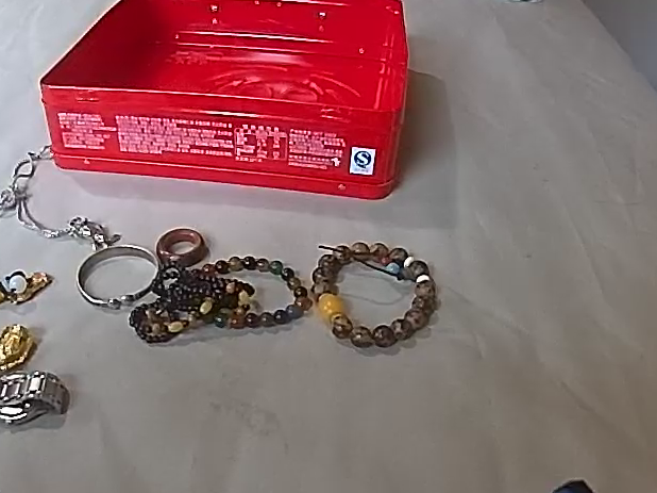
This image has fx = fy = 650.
**Teleop here, how wide is the jewelry at (388, 259) so I can set the jaws? Give it in centimeters. Roughly is fine. Tell me briefly.**
Something like 7 centimetres.

**If you measured straight from the red box at (329, 124) to the jewelry at (388, 259) with a ruler, what would you get? Give it in centimeters. Roughly is fine. Tell me briefly.**
About 9 centimetres.

